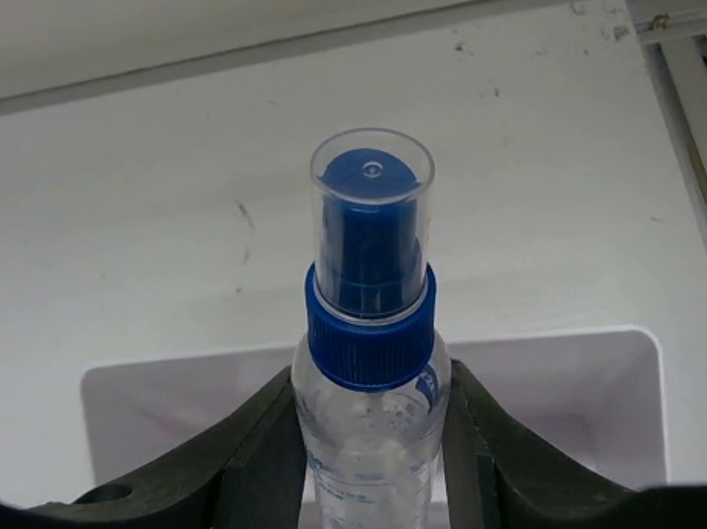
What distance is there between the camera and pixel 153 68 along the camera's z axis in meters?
0.47

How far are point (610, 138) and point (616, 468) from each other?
213mm

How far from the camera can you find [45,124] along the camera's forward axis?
18.07 inches

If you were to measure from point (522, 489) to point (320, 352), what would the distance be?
5.0 centimetres

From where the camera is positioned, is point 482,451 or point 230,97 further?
point 230,97

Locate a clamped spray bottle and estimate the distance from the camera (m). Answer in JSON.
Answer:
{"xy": [369, 387], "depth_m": 0.112}

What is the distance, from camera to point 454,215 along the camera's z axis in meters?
0.36

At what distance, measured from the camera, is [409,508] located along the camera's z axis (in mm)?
145

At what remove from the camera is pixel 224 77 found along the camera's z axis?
438 millimetres

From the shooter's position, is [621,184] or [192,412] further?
[621,184]

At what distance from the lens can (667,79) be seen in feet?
1.26

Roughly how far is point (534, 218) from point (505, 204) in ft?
0.06

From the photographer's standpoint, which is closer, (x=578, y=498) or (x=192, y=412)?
(x=578, y=498)

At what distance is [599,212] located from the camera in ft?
1.10

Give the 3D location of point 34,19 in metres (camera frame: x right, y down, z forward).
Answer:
(-0.215, -0.165, 0.435)

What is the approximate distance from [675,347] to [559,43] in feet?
0.68

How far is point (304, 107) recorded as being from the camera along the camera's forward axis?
16.23 inches

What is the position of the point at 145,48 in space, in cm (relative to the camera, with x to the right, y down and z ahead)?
(-15.0, -15.7, 46.3)
